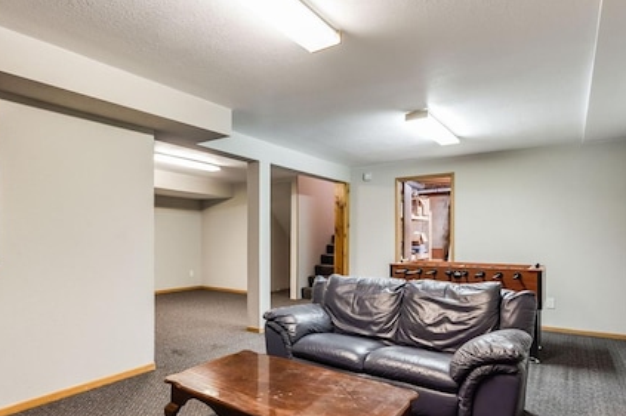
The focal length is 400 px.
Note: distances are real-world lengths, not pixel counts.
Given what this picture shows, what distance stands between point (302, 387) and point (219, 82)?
233cm

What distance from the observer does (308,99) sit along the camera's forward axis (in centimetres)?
363

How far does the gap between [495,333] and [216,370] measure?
1.67 metres

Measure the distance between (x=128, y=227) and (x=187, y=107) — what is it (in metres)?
1.14

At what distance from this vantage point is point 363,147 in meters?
5.54

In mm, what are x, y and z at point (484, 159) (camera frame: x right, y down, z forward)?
(2392, -663, 5993)

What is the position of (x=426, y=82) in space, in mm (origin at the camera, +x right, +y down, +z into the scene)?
(865, -964, 3300)

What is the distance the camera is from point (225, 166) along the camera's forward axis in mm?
6518

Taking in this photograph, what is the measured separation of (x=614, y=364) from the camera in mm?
3882

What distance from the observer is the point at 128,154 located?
3318mm

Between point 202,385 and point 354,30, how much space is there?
2.19 m

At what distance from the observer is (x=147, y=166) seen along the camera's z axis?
3.45 meters

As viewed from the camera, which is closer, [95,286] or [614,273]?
[95,286]

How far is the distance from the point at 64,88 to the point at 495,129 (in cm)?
421

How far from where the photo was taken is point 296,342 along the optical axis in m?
2.98

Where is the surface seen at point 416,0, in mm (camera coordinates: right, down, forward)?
(514, -1050, 2197)

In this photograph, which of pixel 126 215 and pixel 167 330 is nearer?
pixel 126 215

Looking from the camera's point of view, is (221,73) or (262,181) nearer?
(221,73)

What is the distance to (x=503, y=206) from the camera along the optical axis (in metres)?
5.79

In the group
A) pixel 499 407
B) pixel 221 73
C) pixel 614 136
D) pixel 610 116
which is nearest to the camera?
pixel 499 407

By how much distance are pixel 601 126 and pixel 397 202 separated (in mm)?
2783

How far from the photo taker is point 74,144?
2.94 metres

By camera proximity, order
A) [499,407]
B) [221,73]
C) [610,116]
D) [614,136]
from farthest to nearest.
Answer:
[614,136] > [610,116] > [221,73] > [499,407]
